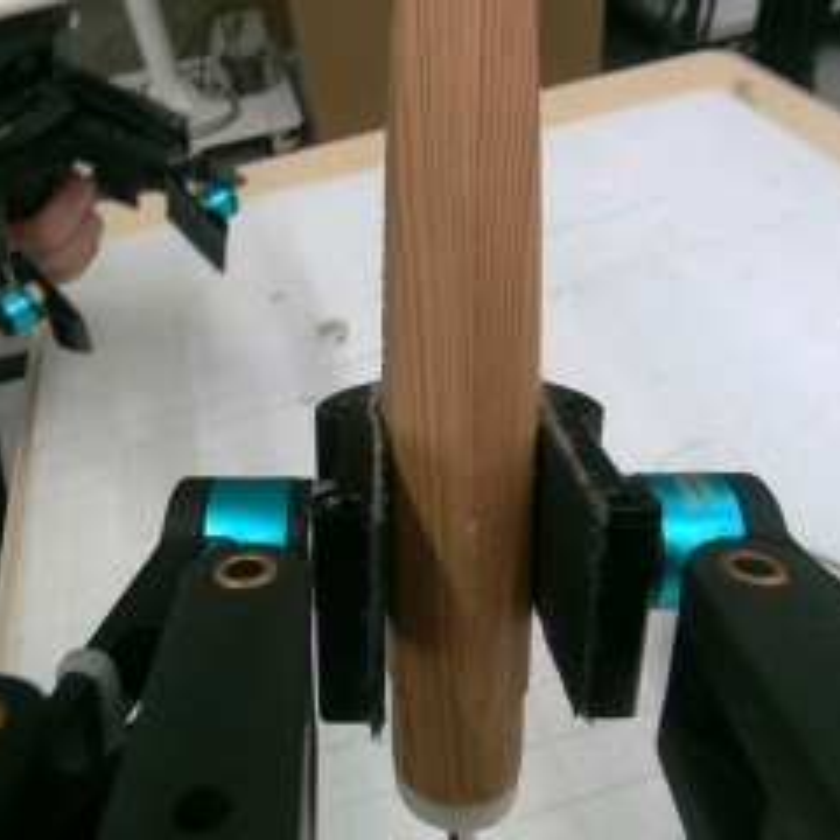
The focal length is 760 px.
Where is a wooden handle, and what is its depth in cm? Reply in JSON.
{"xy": [460, 400], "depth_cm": 8.0}
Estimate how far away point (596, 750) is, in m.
0.25
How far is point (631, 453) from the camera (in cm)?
33.1
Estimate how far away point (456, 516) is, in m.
0.08
